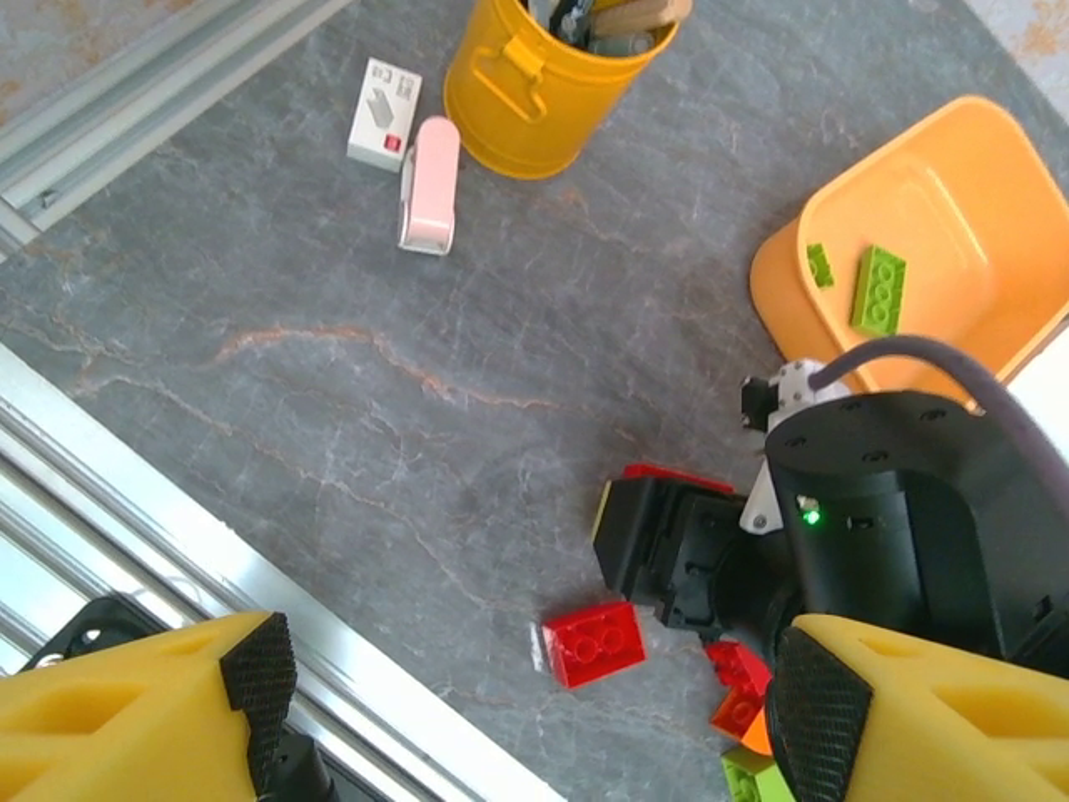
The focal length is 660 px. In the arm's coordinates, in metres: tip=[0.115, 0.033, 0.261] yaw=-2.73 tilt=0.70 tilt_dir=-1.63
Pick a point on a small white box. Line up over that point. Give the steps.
Small white box: pixel (386, 114)
Where the gripper would land: (358, 551)
Gap right in the picture: about 0.007 m
Gap up in the picture: about 0.235 m
Picture right, in the arm's axes = (cos(yaw), sin(yaw)) = (cos(-2.73), sin(-2.73)) = (-0.916, -0.400)
Picture up, in the arm's axes = (-sin(yaw), cos(yaw)) = (0.400, -0.916)
Move = gap right * picture right + gap up * picture up = 0.007 * (-0.916, -0.400) + 0.235 * (0.400, -0.916) = (0.088, -0.218) m
New position = tip + move = (0.115, 0.033) + (0.088, -0.218) = (0.203, -0.185) m
Length of the move = sqrt(0.088^2 + (-0.218)^2) = 0.235 m
Lined up before moving (within 0.02 m)? 0.235 >= 0.02, so no
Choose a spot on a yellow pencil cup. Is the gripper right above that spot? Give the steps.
Yellow pencil cup: pixel (543, 86)
Where the gripper would land: (358, 551)
Gap right in the picture: about 0.070 m
Gap up in the picture: about 0.217 m
Picture right, in the arm's axes = (cos(yaw), sin(yaw)) = (cos(-2.73), sin(-2.73)) = (-0.916, -0.400)
Picture up, in the arm's axes = (-sin(yaw), cos(yaw)) = (0.400, -0.916)
Move = gap right * picture right + gap up * picture up = 0.070 * (-0.916, -0.400) + 0.217 * (0.400, -0.916) = (0.023, -0.227) m
New position = tip + move = (0.115, 0.033) + (0.023, -0.227) = (0.138, -0.194) m
Length of the move = sqrt(0.023^2 + (-0.227)^2) = 0.228 m
Lined up (within 0.02 m)? 0.228 >= 0.02, so no
